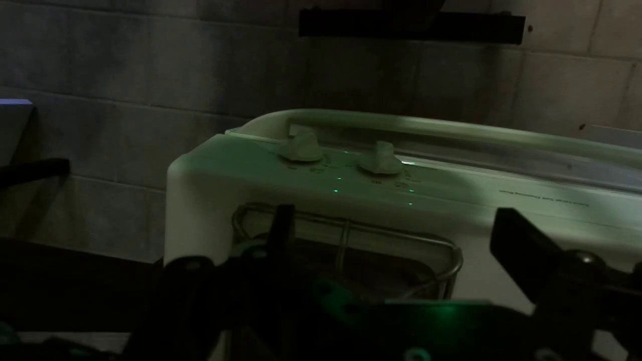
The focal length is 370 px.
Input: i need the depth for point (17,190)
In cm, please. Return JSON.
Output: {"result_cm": 152.0}
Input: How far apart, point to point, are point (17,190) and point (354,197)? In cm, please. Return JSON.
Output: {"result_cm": 174.9}
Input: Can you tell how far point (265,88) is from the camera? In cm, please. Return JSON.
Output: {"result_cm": 122.9}
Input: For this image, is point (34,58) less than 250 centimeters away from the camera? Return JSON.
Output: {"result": true}
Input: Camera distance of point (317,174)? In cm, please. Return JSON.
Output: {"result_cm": 37.3}
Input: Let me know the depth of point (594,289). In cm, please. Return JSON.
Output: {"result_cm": 9.2}
